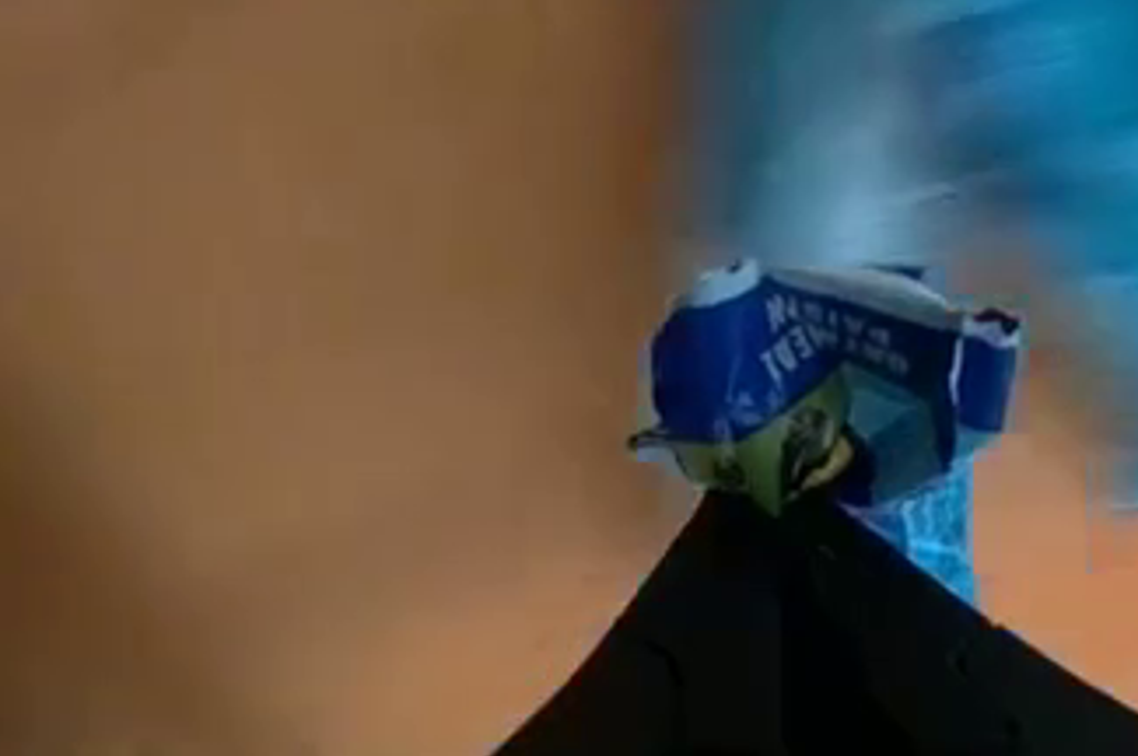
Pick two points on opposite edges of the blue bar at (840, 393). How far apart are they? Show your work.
True size ≈ 3.0 cm
Opposite edges: (667, 321), (973, 450)
Size in the image = √((973 − 667)² + (450 − 321)²) = 332 px
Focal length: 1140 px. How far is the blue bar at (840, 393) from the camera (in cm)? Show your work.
Depth = focal length × true size / size in the image = 1140 × 3.0 / 332 = 10.3 cm
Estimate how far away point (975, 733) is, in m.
0.06
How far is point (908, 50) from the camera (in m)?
0.15
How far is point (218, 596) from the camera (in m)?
0.17
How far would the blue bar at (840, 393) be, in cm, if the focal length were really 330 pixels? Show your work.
Depth = focal length × true size / size in the image = 330 × 3.0 / 332 = 3.0 cm
